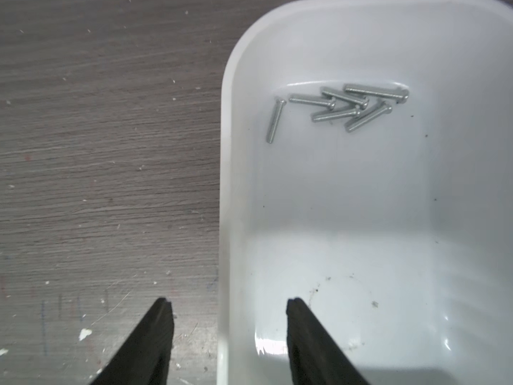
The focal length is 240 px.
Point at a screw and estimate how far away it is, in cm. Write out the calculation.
Position in the image: (280, 101)
Edges: (270, 143), (281, 98)
Size in pixels = sqrt((281 - 270)^2 + (143 - 98)^2) = 46 px
Actual size: about 3.5 cm
Depth = focal length * actual size / size in pixels = 240 * 3.5 / 46 = 18.3 cm
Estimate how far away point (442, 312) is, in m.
0.167
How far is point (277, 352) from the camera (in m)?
0.169
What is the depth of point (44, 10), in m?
0.223
